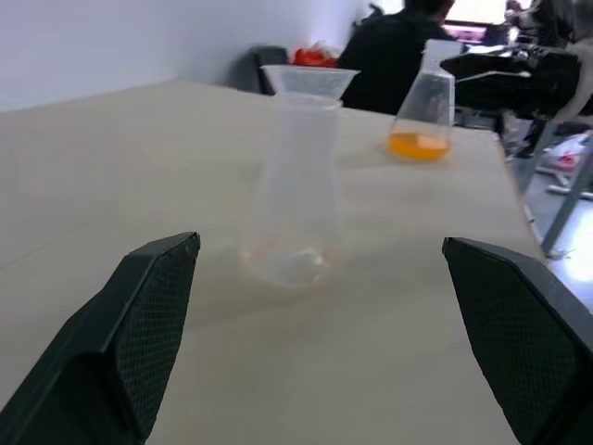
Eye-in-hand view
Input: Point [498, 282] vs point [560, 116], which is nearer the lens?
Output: point [498, 282]
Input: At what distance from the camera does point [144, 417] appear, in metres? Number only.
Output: 0.065
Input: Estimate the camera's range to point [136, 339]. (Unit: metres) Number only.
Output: 0.063
